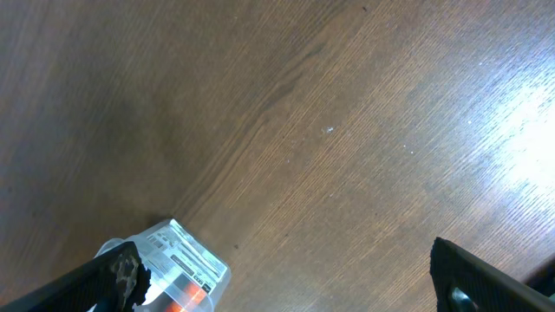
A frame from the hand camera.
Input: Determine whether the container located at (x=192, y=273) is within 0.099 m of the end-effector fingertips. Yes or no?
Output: No
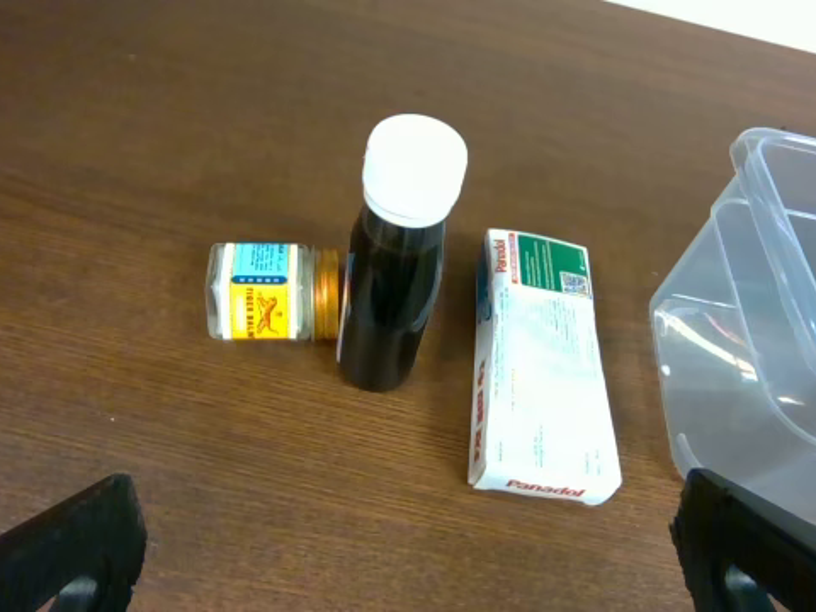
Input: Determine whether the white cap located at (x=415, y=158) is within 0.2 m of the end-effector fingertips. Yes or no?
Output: Yes
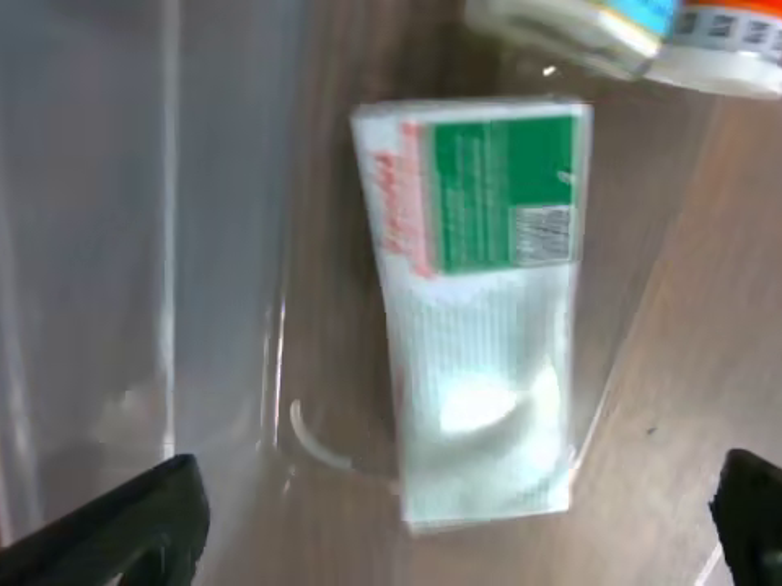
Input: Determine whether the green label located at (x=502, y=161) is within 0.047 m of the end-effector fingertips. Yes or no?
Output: No
